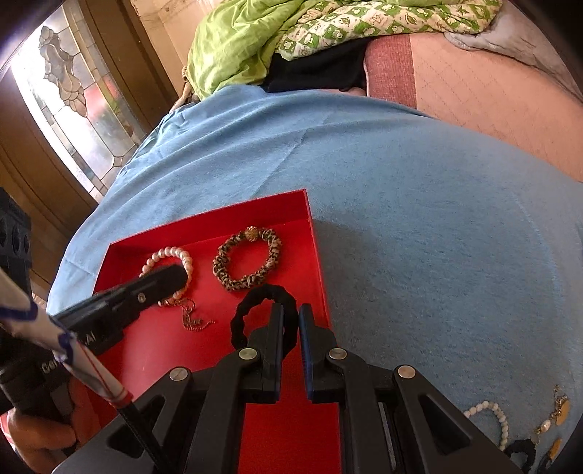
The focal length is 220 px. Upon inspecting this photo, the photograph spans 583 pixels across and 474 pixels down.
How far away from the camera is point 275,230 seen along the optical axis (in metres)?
0.202

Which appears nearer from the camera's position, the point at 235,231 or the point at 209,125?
the point at 235,231

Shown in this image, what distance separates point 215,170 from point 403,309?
27.9 centimetres

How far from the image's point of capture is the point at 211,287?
0.181 meters

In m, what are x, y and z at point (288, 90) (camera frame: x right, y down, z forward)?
(0.002, -0.349, 0.396)

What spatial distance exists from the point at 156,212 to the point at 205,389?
0.275 meters

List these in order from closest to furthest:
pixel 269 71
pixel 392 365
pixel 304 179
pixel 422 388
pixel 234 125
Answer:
1. pixel 422 388
2. pixel 392 365
3. pixel 304 179
4. pixel 234 125
5. pixel 269 71

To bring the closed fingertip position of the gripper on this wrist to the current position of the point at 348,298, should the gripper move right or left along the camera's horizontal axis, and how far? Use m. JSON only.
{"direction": "right", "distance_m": 0.043}

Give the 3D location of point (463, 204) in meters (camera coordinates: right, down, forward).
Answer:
(0.180, -0.049, 0.173)

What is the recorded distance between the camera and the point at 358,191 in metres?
0.212

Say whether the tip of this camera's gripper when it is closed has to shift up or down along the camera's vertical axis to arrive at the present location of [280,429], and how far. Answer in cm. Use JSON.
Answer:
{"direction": "down", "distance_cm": 7.8}

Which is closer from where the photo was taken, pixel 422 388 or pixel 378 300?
pixel 422 388

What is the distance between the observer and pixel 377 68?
1.008 feet

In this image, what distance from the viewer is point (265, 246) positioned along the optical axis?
19.2cm

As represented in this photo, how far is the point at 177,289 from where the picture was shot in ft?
0.445

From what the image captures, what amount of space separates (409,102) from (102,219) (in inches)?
24.15

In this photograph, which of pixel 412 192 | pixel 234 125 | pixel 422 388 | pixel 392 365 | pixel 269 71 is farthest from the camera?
pixel 269 71

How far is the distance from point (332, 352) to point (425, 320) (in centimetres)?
9.5

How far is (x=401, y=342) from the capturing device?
0.128 metres

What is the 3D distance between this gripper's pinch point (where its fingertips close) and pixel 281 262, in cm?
5.9

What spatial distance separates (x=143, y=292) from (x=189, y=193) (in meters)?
0.196

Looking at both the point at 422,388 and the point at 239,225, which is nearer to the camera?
the point at 422,388

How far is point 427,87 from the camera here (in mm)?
267

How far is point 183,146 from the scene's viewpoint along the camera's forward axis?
35.1cm

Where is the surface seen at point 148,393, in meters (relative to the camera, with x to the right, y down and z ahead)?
(-0.046, 0.047, 0.052)

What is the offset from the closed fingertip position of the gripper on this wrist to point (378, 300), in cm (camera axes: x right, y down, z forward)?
(6.4, -0.1, 2.0)

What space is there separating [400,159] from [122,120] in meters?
0.984
